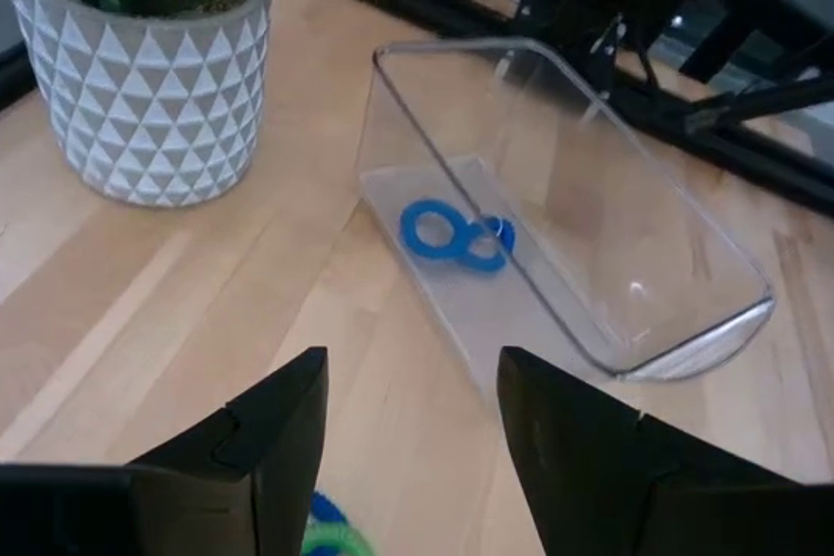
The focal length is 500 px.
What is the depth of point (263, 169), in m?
0.364
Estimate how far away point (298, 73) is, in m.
0.439
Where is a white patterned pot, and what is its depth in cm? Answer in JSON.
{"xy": [150, 93], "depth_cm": 24.9}
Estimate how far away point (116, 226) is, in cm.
30.6
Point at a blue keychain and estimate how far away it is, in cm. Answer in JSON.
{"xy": [453, 240], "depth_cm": 35.8}
